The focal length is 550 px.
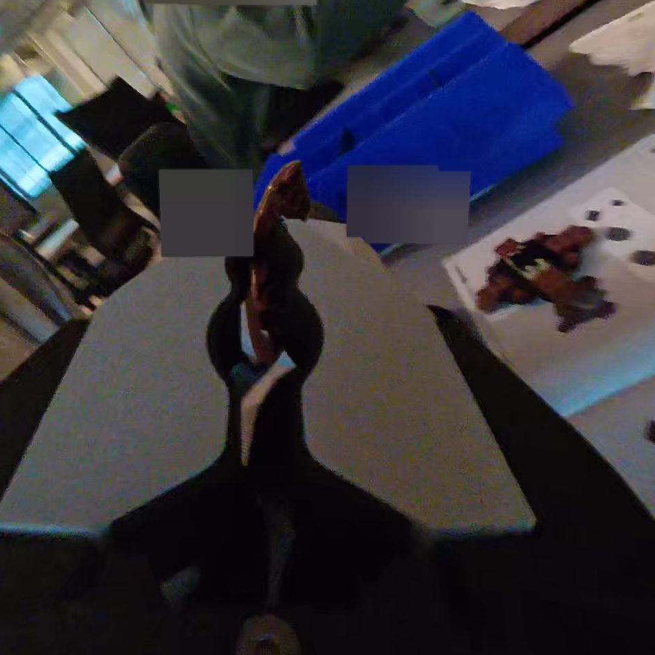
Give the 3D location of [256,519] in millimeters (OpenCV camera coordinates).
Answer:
(-49, 120, 365)

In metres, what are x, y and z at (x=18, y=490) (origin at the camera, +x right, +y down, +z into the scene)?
(-0.038, 0.019, 0.066)

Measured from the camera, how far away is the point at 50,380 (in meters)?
0.080

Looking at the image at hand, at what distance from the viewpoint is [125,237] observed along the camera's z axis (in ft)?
9.245

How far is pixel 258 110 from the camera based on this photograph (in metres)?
0.999

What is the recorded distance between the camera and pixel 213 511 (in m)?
0.072

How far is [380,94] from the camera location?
0.630m

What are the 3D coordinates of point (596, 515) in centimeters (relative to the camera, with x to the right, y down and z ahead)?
(3.1, 2.1, 7.1)

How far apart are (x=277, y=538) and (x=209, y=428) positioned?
0.969ft

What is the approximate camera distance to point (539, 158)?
1.615 ft

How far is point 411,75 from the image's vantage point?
616 millimetres

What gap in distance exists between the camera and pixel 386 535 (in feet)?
0.226

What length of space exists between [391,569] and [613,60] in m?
0.573

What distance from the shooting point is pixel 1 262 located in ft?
1.041
